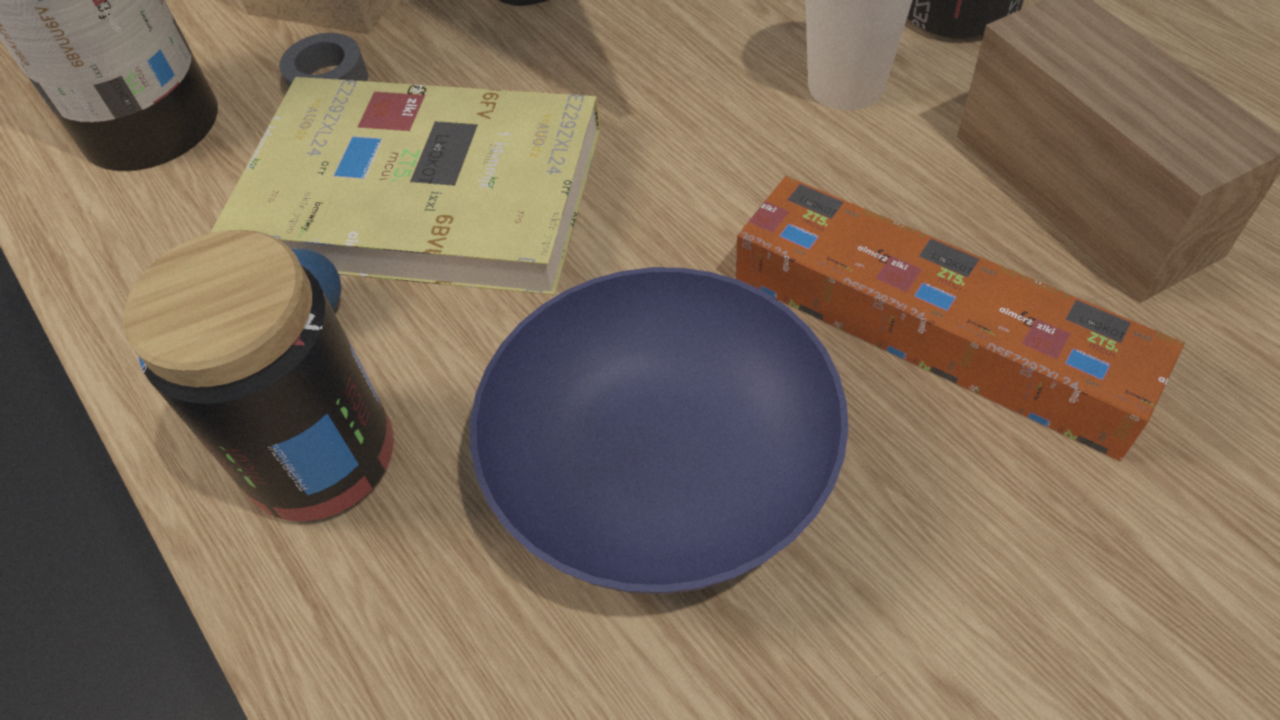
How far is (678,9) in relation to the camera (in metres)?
0.663

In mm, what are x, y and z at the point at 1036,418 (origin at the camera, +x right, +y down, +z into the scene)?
(186, 27, 465)

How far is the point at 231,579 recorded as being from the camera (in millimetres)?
448

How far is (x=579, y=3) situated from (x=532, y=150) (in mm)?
172

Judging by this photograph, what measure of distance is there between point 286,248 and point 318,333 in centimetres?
3.6

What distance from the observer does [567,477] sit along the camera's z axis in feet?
1.513

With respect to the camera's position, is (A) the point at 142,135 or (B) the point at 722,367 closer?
(B) the point at 722,367

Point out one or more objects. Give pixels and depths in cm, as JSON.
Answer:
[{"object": "box", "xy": [959, 315], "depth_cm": 46.0}, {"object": "block", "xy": [1116, 142], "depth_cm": 47.0}]

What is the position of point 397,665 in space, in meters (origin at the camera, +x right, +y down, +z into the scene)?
(-0.103, 0.130, 0.420)

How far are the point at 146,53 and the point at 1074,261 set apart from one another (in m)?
0.525

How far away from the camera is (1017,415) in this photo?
1.542 ft

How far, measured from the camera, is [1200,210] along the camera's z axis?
45.1 cm

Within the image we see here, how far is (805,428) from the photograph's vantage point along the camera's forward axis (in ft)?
1.481

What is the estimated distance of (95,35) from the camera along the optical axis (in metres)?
0.534

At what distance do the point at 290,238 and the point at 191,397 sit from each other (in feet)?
0.581

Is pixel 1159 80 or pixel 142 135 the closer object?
pixel 1159 80

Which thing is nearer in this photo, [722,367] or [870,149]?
[722,367]

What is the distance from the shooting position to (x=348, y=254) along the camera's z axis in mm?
533
